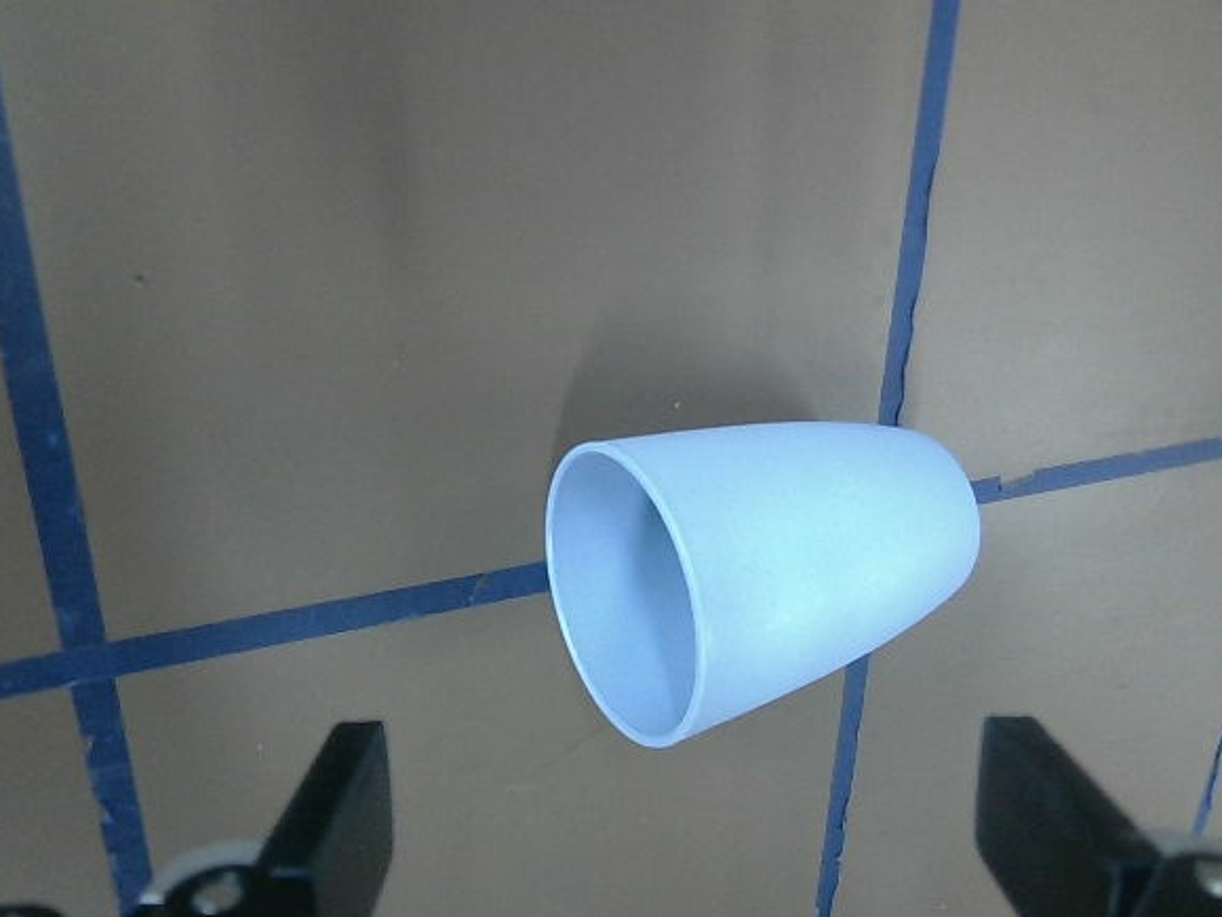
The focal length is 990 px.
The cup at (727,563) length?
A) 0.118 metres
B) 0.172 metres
A) 0.118 metres
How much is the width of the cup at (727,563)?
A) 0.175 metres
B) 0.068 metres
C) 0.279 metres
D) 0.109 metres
B) 0.068 metres
